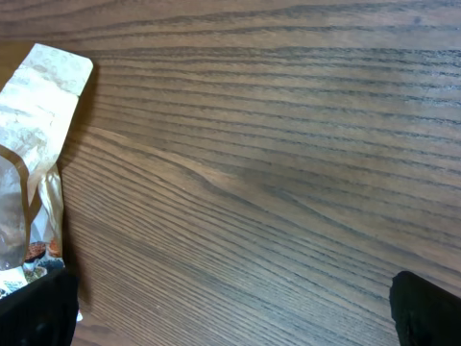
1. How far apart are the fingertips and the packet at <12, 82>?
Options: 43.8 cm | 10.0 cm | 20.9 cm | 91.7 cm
20.9 cm
